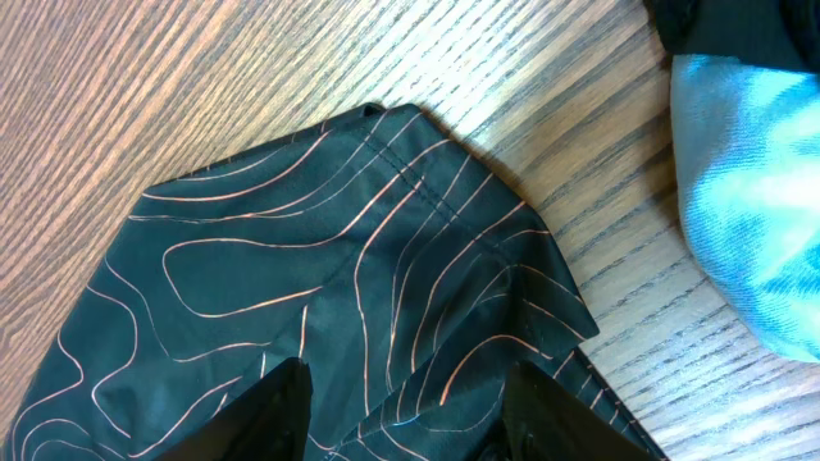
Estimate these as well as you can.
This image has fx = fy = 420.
To touch the fabric at pixel (745, 106), the robot must shift its gripper 79mm to the right, 57mm up and 28mm forward.
